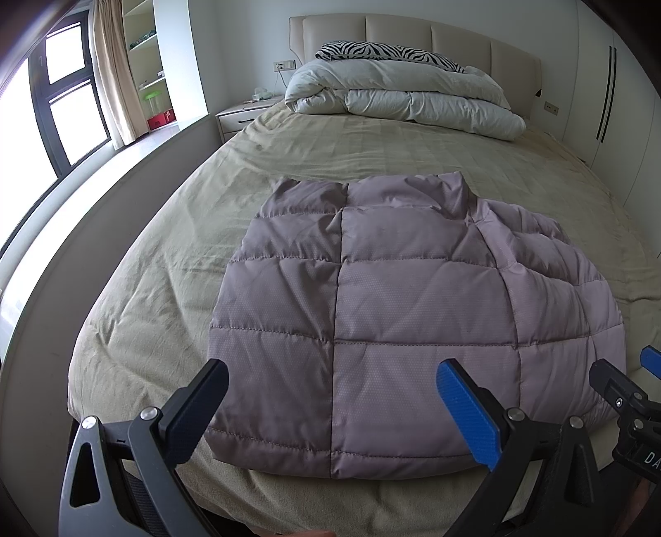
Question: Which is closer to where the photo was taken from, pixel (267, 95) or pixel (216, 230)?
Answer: Should be pixel (216, 230).

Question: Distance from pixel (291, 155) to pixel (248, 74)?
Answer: About 65.6 inches apart.

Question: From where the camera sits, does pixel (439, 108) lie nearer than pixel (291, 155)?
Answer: no

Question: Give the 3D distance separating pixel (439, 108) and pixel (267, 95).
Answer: Close to 55.3 inches.

